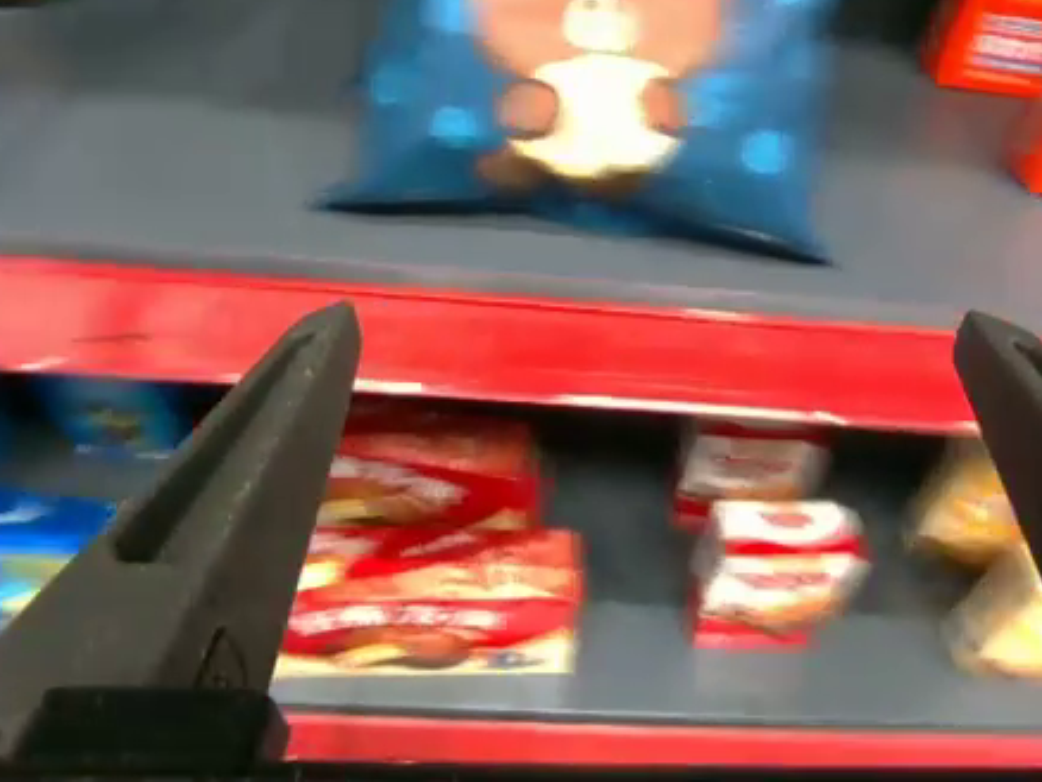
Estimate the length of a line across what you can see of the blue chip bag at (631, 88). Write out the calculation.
Real size: about 16.6 cm
Edge pixels: (366, 81), (820, 94)
Apparent size = sqrt((820 - 366)^2 + (94 - 81)^2) = 454 px
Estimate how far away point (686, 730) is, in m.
0.61
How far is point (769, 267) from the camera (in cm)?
31.1
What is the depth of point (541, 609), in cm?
55.3
